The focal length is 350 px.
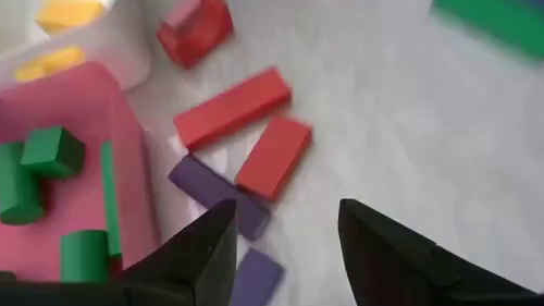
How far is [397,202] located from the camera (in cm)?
23.7

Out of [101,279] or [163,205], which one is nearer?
[101,279]

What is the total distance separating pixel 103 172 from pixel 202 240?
0.21 meters

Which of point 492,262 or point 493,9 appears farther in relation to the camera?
point 493,9

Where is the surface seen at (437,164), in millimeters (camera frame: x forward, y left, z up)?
(245, -111, -8)

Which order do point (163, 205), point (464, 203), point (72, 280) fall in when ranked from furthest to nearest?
point (163, 205) > point (464, 203) > point (72, 280)

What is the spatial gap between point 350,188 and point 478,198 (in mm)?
79

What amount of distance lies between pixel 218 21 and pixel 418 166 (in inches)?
7.80

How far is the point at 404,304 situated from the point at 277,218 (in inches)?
6.92

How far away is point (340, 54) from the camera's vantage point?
0.29m

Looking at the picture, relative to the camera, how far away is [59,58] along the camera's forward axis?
245 mm

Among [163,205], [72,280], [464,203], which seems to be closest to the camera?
[72,280]

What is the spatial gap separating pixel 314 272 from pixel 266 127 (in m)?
0.10

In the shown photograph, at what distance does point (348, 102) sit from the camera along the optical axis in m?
0.27

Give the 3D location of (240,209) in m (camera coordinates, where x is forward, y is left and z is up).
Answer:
(0.232, 0.021, -0.038)

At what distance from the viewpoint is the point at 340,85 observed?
0.926 ft

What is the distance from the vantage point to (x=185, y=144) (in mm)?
259

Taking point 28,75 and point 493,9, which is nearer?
point 28,75

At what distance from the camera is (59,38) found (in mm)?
233

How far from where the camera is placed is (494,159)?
242 millimetres

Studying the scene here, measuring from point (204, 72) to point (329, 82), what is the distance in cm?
10.8

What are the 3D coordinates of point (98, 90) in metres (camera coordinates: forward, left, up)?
(0.256, 0.131, 0.047)

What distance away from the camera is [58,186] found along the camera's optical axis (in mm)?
271
